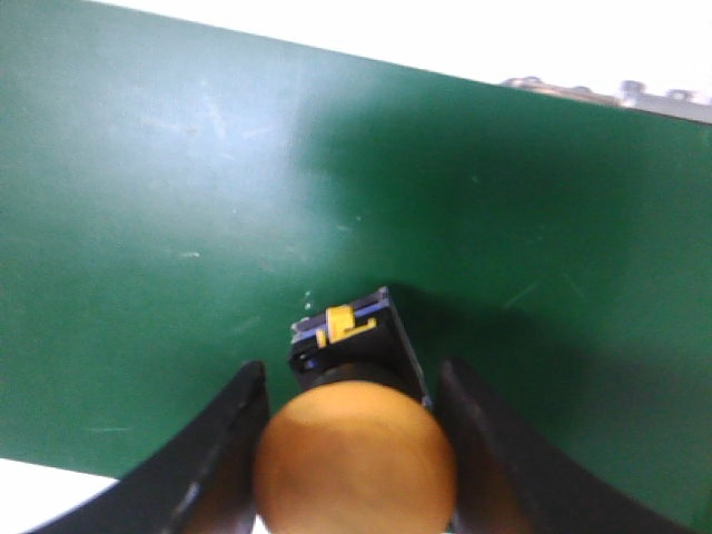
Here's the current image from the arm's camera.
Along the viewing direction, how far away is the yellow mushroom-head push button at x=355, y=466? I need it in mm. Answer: About 91 millimeters
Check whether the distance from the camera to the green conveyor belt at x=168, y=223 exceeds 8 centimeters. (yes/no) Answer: Yes
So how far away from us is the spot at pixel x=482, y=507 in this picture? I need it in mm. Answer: About 87 millimeters
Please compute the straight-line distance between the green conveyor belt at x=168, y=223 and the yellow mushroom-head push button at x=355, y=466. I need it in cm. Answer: About 10.9 centimeters
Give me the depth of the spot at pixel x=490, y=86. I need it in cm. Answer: About 16.4 centimeters
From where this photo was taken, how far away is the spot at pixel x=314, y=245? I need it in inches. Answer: About 6.8 inches
